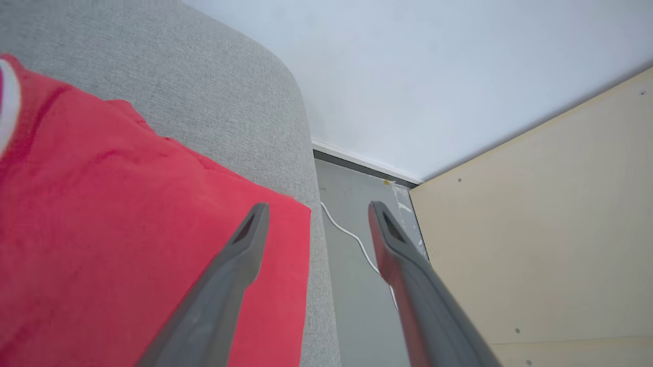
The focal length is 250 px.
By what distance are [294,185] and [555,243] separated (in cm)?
66.9

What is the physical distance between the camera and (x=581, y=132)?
56.8 centimetres

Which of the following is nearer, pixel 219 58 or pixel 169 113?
pixel 169 113

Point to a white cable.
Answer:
(352, 235)

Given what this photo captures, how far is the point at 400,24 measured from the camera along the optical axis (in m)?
0.412

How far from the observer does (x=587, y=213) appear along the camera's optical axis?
0.531 m

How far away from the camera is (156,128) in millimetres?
183

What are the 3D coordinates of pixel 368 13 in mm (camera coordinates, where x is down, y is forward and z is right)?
(-305, 396, 68)

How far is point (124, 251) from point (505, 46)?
62.6cm

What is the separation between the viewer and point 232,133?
22.8cm

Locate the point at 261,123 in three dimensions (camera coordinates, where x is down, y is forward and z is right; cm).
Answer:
(-8.2, 25.8, -6.7)

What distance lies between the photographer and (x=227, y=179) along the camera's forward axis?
0.182m

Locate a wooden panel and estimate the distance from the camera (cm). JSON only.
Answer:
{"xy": [536, 229], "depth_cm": 60.5}

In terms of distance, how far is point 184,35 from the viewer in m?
0.241

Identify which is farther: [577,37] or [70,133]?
[577,37]

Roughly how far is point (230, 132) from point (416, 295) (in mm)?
214

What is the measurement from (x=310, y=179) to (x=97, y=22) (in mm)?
220

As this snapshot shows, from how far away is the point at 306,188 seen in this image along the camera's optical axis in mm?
261
